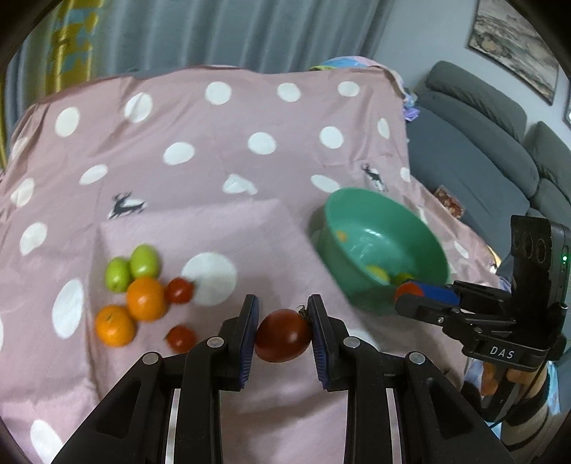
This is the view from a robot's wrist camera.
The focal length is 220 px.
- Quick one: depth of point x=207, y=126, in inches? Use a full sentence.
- Point x=207, y=126 sits 17.3 inches from the camera.
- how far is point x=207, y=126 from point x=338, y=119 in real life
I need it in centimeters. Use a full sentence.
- The estimated distance from point x=207, y=126 to point x=338, y=119 is 36.4 centimeters.
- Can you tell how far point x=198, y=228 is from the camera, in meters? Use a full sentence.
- The range from the camera to point x=198, y=228 is 0.278 meters.
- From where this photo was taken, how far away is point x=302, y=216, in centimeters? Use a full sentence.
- Point x=302, y=216 sits 36.4 centimeters from the camera.
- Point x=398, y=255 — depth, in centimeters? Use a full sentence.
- From the lens, point x=398, y=255 is about 35.0 centimeters away.
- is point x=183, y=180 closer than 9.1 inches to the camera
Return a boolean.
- False
